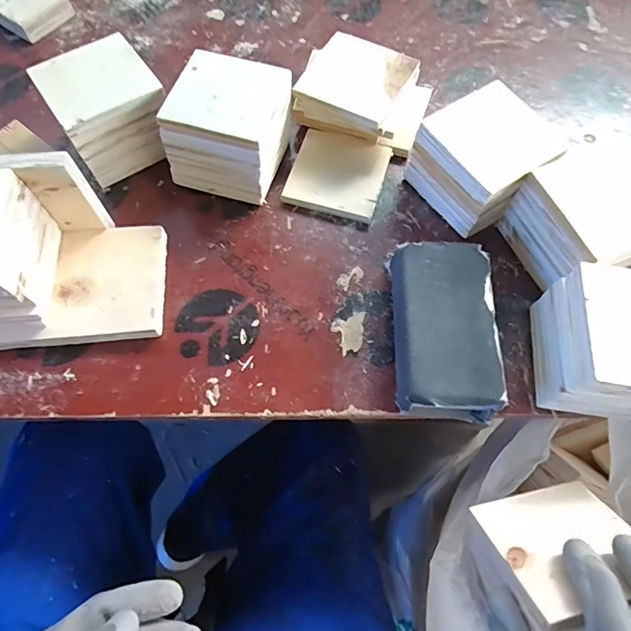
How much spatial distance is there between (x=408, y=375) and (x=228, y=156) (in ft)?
0.78

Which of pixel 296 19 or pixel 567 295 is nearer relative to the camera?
pixel 567 295

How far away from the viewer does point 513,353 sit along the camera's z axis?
0.38m

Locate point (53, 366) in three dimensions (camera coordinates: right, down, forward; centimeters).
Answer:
(-20.9, 4.1, 36.1)

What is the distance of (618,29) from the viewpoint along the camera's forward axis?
544mm

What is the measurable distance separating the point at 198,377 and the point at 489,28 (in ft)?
1.74

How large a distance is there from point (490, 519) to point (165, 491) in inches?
30.36

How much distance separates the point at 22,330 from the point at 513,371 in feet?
1.29

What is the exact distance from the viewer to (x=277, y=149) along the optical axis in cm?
42.8

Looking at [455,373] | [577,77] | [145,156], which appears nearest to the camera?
[455,373]

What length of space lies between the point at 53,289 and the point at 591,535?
0.44 meters

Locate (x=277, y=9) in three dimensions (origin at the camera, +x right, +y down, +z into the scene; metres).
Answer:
(-0.047, -0.374, 0.552)

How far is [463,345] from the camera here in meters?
0.35

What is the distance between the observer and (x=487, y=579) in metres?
0.31

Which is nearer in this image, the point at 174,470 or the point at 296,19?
the point at 296,19

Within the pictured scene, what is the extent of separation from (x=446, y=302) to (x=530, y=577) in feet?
0.63

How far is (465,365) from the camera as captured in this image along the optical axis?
0.34m

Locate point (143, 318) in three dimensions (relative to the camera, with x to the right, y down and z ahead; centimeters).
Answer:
(-14.0, 0.2, 36.7)

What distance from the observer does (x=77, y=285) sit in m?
0.38

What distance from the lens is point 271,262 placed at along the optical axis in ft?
1.35

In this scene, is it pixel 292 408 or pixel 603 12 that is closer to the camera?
pixel 292 408

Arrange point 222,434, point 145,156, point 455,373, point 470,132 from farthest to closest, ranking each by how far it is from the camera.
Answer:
point 222,434 > point 145,156 > point 470,132 > point 455,373

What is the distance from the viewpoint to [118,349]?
37.1 cm
